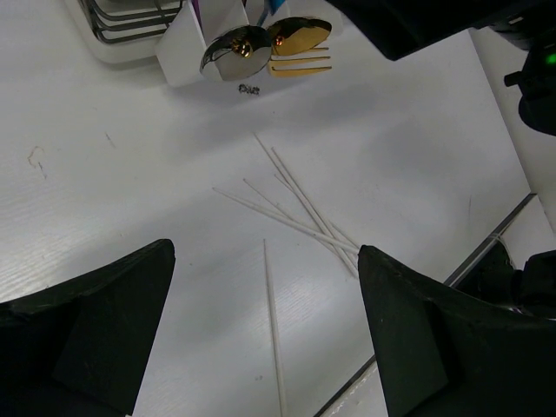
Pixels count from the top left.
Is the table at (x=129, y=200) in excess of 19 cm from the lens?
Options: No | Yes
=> Yes
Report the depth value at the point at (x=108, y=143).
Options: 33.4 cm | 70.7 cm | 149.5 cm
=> 33.4 cm
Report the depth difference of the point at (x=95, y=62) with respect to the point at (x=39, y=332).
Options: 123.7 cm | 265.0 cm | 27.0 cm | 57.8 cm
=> 27.0 cm
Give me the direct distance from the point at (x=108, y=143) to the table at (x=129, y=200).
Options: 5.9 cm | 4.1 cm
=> 5.9 cm
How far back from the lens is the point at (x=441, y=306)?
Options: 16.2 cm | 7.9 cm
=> 7.9 cm
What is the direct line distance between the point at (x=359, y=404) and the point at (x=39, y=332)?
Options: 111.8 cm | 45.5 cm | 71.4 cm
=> 45.5 cm
